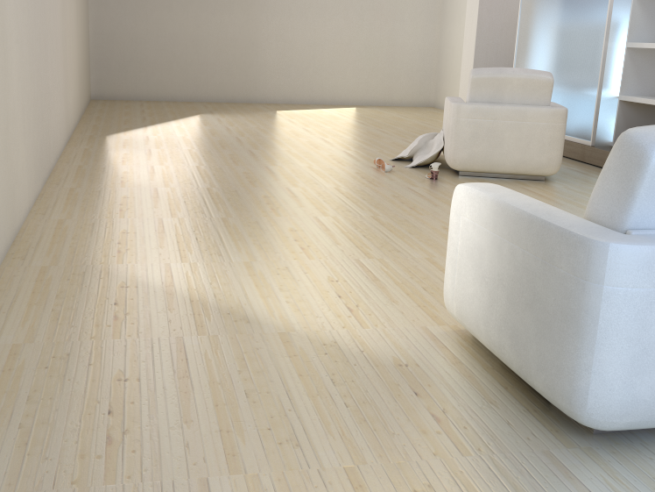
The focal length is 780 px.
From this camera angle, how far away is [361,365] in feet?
8.35

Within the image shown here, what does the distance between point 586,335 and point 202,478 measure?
103cm

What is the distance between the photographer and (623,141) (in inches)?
80.6

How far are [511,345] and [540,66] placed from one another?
625 cm

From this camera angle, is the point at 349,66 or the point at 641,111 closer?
the point at 641,111

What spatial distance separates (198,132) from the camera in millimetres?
8144

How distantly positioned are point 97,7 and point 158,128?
3756mm

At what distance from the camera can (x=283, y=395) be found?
7.55 ft

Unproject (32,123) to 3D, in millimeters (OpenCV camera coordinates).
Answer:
(-1755, -730, 4557)

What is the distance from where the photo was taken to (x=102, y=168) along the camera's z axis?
581 cm

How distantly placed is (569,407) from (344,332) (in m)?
0.93

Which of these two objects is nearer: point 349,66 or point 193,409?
point 193,409

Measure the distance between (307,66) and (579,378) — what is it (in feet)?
34.4

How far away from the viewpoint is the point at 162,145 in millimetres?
7153

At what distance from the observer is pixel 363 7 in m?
12.0

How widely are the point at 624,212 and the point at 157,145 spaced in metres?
5.67

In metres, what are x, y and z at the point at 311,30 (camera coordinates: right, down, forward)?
(-0.25, -3.31, 11.87)

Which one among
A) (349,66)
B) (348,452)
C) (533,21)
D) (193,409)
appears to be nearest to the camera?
(348,452)

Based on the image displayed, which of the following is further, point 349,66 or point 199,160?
point 349,66

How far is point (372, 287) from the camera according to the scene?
334 centimetres

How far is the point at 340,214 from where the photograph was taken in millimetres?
4687

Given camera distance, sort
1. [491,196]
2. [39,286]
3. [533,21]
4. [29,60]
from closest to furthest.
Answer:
[491,196] < [39,286] < [29,60] < [533,21]

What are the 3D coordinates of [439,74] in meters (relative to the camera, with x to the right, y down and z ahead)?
(1.78, -2.72, 12.38)
